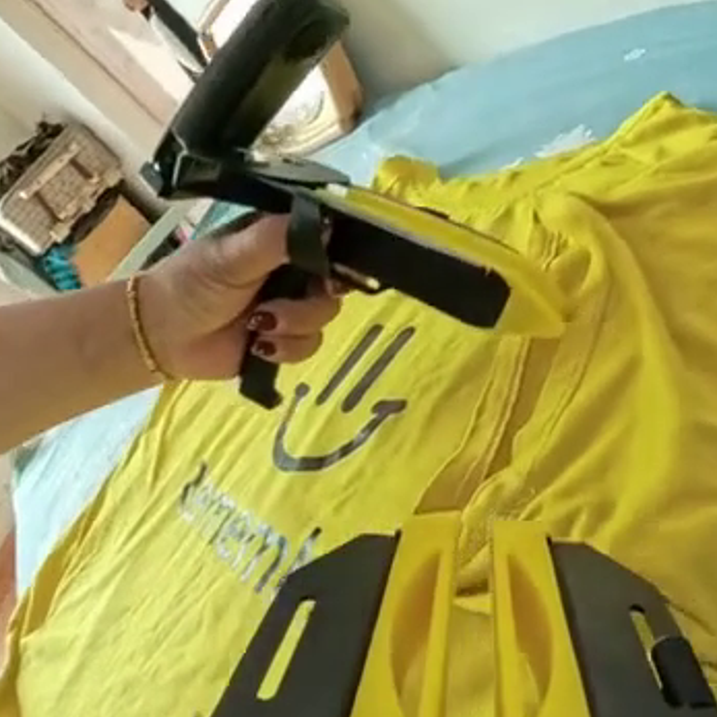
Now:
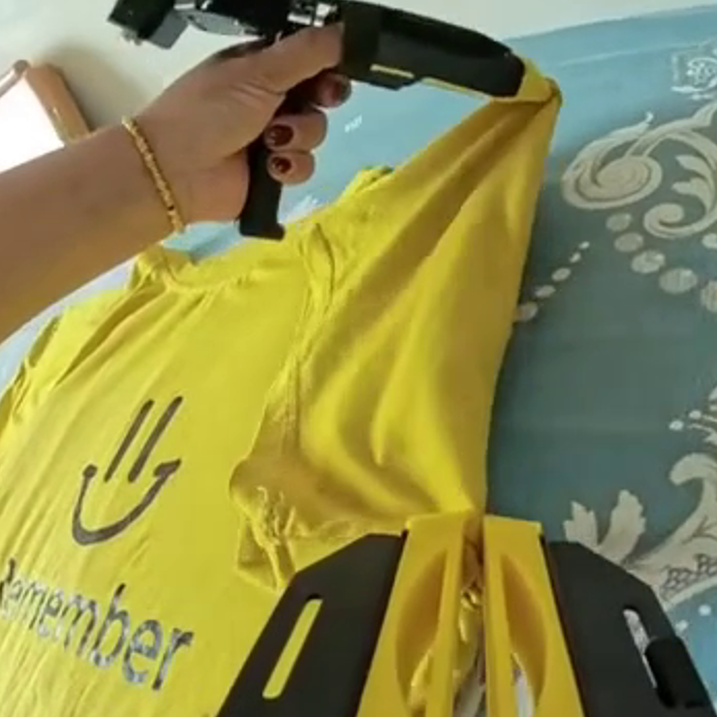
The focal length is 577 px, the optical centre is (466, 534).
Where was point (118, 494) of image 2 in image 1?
[329, 424]
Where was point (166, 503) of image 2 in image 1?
[381, 446]
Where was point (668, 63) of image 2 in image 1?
out of view
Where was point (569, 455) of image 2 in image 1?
out of view
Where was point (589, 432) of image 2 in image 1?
out of view
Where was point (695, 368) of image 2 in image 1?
out of view
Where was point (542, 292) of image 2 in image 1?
out of view
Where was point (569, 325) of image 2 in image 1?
out of view
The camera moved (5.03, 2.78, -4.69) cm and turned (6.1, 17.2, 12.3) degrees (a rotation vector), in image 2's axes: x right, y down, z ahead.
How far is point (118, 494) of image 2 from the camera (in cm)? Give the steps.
In image 1: (329, 424)
Lens distortion: too large to triangulate
Depth by eye ≈ 41.6 cm
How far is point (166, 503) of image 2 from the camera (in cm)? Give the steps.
In image 1: (381, 446)
Lens distortion: too large to triangulate
Depth by eye ≈ 38.1 cm
